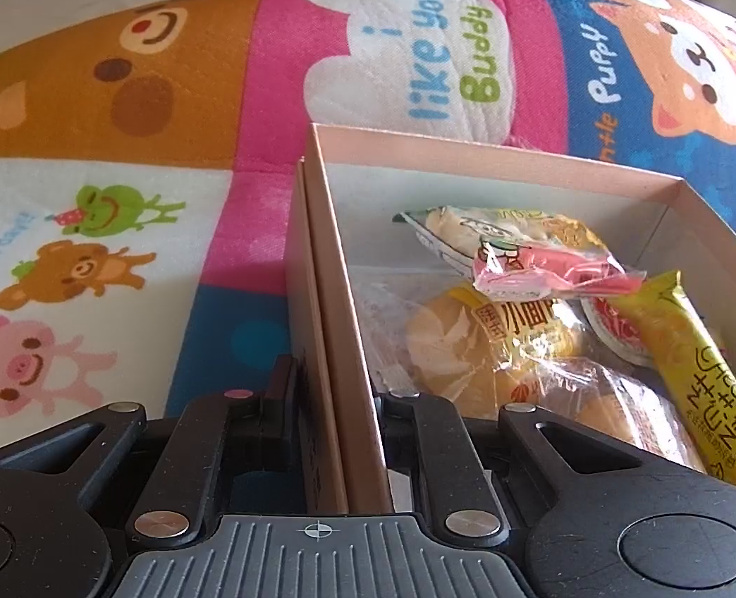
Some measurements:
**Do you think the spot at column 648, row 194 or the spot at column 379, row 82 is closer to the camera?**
The spot at column 648, row 194.

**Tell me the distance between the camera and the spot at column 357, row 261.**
Approximately 21.0 cm.

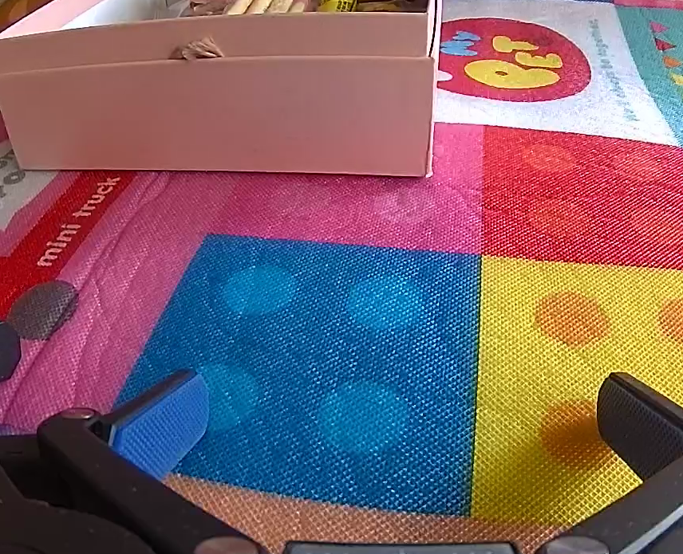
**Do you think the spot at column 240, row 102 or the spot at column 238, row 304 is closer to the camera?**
The spot at column 238, row 304.

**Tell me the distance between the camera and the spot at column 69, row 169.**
Approximately 25.2 cm.

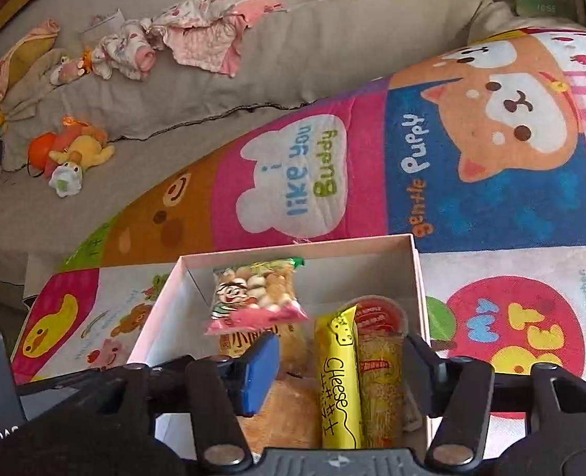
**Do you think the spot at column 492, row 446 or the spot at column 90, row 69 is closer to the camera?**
The spot at column 492, row 446.

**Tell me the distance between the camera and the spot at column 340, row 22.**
Approximately 87.3 cm.

